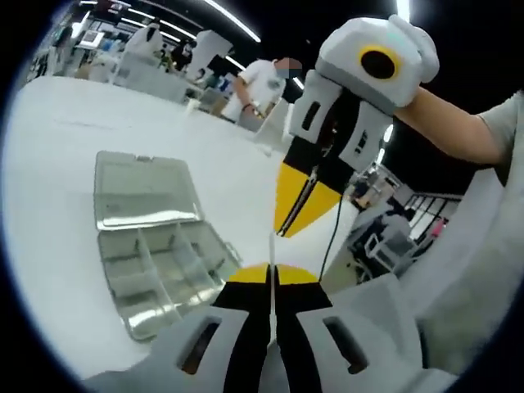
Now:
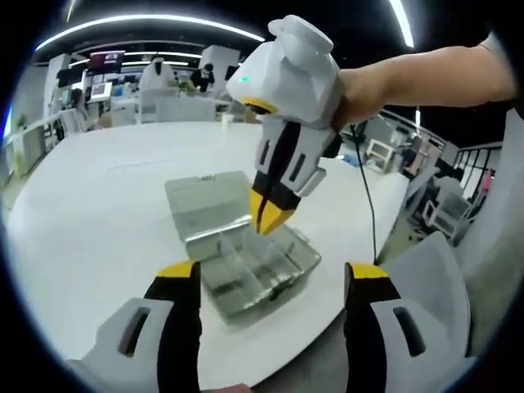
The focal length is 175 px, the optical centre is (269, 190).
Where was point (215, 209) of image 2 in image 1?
[142, 198]
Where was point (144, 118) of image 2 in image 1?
[116, 80]
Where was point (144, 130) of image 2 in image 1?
[110, 92]
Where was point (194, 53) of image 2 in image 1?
[190, 32]
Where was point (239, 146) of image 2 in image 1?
[194, 136]
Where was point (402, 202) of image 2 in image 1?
[349, 231]
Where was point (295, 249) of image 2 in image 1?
[223, 267]
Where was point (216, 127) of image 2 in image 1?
[180, 110]
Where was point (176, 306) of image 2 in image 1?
on the gripper
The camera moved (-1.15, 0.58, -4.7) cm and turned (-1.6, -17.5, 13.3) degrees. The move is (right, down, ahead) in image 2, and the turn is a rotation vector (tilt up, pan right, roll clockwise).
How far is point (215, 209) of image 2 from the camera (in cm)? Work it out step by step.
Match in image 1: (142, 198)
Lens distortion: too large to triangulate
Estimated depth ≈ 28.3 cm
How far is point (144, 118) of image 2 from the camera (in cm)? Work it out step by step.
Match in image 1: (116, 80)
Lens distortion: too large to triangulate
Estimated depth ≈ 136.9 cm
